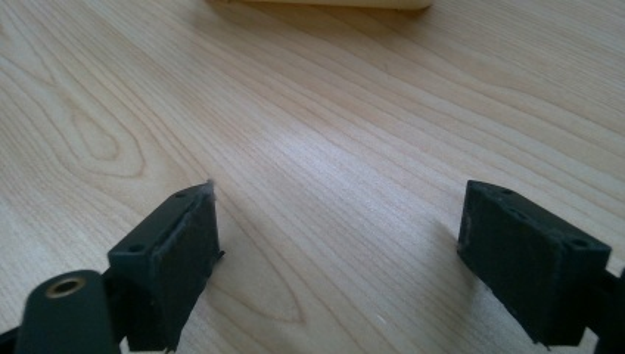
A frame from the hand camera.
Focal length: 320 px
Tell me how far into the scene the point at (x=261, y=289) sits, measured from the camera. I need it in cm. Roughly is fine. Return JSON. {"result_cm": 10}
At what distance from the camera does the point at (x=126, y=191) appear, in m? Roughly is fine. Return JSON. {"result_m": 0.11}
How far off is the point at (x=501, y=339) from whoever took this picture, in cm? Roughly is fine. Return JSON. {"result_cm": 9}
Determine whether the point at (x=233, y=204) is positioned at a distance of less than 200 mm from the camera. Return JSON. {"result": true}
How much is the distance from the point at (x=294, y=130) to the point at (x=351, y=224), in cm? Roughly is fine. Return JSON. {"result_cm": 4}
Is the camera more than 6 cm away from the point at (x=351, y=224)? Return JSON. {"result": true}
